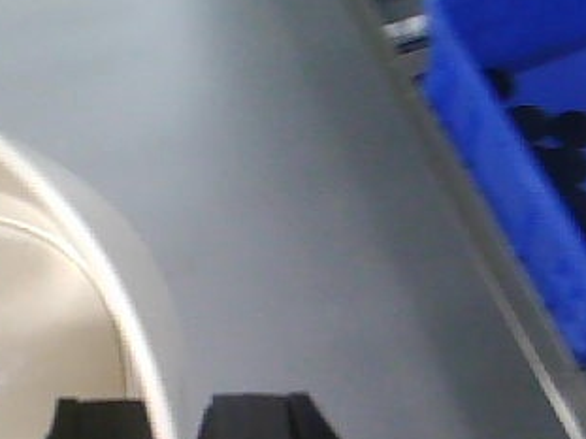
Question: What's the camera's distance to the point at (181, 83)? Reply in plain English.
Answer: The camera sees the point at (181, 83) at a depth of 5.0 ft.

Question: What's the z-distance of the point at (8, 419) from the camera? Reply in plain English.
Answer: Relative to the camera, the point at (8, 419) sits at a depth of 0.6 ft.

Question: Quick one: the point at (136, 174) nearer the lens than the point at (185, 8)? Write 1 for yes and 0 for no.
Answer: 1

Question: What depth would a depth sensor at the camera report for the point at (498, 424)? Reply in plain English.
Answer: The camera is separated from the point at (498, 424) by 3.8 ft.

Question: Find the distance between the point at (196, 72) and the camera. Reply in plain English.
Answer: The point at (196, 72) appears at a camera distance of 5.1 ft.

